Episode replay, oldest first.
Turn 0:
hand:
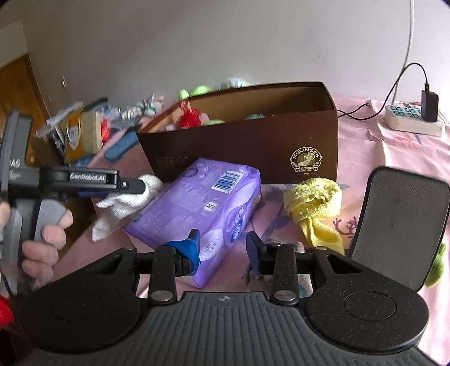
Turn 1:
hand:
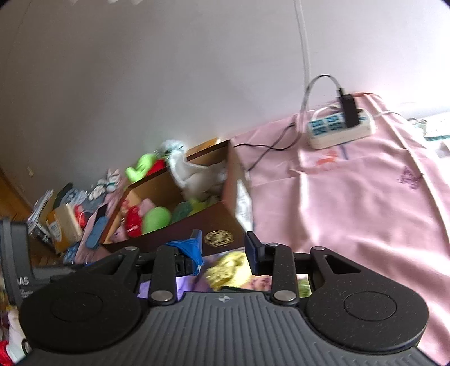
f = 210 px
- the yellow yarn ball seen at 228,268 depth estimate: 285 millimetres
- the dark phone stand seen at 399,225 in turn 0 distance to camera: 100 millimetres
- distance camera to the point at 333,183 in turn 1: 355 millimetres
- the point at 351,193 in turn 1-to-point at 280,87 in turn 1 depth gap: 270 millimetres
